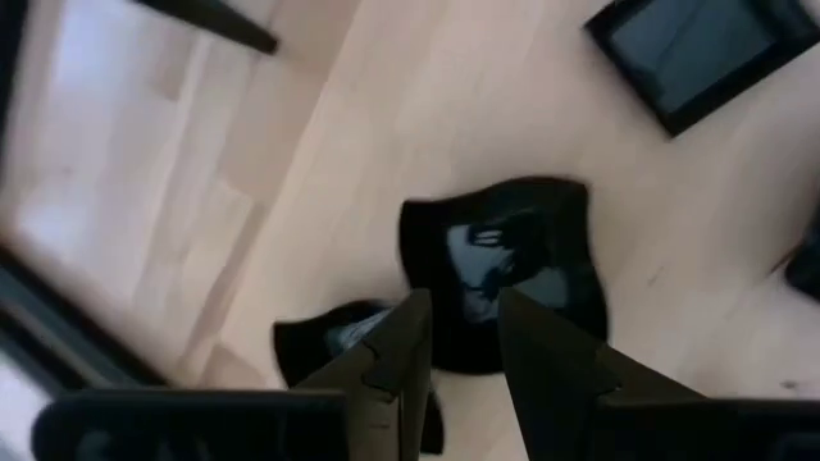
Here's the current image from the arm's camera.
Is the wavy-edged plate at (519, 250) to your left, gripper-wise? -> no
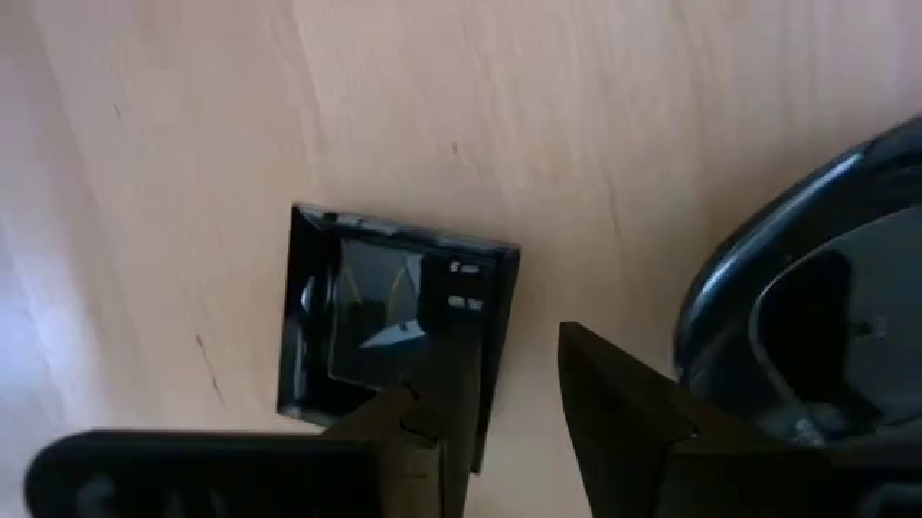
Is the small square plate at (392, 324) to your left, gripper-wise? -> yes
